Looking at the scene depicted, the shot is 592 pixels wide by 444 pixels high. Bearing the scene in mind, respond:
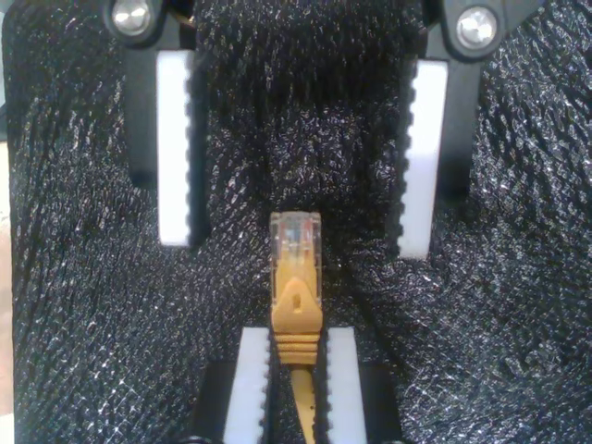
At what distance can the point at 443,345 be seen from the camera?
14.87 inches

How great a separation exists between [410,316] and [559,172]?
0.460 ft

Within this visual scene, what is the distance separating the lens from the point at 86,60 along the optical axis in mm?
428

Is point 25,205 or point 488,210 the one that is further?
point 25,205

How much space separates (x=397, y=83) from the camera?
0.40 meters

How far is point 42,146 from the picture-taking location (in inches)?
16.66

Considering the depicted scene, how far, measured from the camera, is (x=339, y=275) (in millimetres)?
390

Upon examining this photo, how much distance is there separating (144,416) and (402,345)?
0.603ft

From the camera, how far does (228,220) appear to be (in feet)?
1.32

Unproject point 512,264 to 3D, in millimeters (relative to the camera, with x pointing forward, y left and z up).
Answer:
(380, -141, -30)

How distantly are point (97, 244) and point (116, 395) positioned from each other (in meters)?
0.11

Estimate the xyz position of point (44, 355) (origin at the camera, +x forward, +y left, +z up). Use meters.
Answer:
(0.406, 0.184, -0.097)

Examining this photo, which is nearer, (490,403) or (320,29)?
(490,403)

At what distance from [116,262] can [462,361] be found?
0.25 meters

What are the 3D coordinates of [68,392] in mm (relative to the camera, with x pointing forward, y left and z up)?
(401, 165, -122)

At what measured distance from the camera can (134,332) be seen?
1.311 feet

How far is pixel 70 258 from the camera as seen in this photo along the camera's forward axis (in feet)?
1.35

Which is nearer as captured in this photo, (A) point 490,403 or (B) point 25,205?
(A) point 490,403

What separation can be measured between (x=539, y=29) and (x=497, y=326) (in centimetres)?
20.7

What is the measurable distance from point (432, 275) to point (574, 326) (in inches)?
3.77

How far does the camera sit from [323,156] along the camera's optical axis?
401 mm
